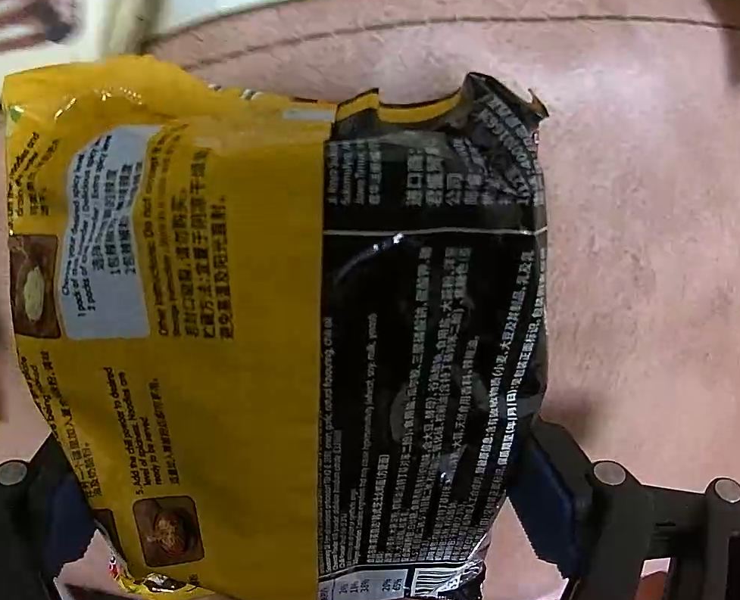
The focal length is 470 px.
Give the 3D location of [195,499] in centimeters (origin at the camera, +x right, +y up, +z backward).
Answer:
(-3.2, -3.9, -7.8)

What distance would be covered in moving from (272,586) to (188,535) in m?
0.023

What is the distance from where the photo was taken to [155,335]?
0.067 m

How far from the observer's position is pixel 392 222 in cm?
6.5

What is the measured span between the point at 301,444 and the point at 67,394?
4.2 centimetres

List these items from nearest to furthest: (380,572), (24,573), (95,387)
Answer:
(24,573)
(95,387)
(380,572)

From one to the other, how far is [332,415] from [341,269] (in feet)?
0.083

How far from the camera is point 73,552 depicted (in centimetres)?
6.4

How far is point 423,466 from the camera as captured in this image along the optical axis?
82mm

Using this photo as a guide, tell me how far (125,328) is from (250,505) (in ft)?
0.134

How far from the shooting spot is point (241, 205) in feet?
0.204

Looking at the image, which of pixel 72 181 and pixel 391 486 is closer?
pixel 72 181

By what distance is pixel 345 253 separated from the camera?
0.065 metres

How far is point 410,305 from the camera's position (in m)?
0.070

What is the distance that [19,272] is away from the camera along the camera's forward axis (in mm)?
62

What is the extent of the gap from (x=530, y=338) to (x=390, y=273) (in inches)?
1.09

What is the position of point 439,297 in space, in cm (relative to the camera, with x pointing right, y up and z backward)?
(1.1, 0.0, -7.0)

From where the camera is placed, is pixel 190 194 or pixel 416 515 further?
pixel 416 515

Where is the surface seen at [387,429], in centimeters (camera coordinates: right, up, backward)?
(0.3, -2.2, -7.8)

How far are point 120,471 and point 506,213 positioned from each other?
80mm

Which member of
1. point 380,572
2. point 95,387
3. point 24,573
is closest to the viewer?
point 24,573

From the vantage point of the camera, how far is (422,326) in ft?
0.235
